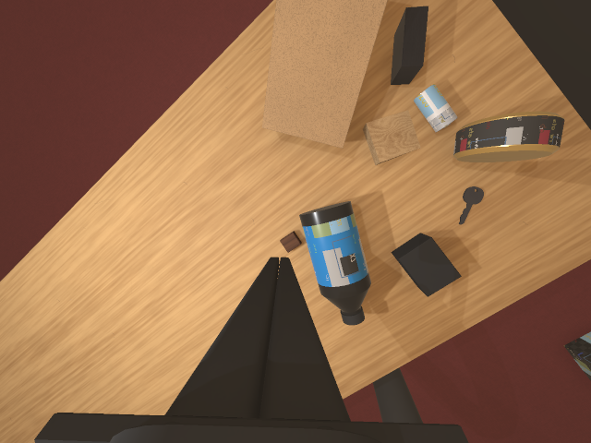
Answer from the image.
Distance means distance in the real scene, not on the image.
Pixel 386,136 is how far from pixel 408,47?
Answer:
~9.2 centimetres
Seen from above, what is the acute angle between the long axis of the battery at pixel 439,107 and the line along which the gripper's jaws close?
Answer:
~53 deg
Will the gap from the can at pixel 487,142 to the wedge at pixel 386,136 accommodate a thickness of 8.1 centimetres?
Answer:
no
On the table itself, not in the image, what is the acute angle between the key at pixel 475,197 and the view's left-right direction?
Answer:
~71 deg
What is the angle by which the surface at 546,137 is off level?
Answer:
~11 deg
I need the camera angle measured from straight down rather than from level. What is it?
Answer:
~10 deg
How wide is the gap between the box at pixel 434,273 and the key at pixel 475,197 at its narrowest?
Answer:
~4.6 centimetres
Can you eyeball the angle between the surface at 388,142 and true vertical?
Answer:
~67 deg
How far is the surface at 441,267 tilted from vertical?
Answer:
~90 deg
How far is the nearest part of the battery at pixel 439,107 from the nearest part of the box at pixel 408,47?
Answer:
~2.1 centimetres
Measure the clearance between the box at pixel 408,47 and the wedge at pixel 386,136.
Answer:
~3.1 centimetres
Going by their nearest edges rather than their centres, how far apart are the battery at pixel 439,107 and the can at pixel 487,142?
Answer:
~1.2 centimetres
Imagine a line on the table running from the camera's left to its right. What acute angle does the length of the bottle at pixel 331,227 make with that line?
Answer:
~74 deg
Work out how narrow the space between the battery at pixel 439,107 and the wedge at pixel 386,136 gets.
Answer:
~1.0 centimetres
